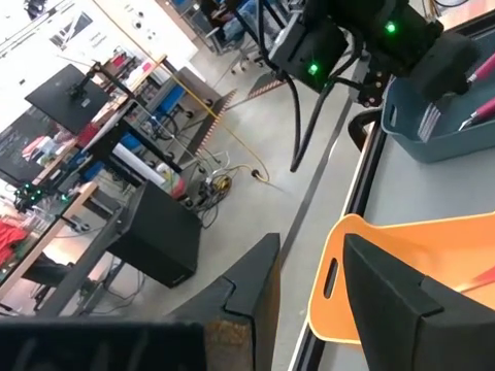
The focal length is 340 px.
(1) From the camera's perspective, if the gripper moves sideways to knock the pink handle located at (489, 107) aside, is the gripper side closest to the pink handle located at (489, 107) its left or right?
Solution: right
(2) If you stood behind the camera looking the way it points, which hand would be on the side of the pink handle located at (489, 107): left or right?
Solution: right
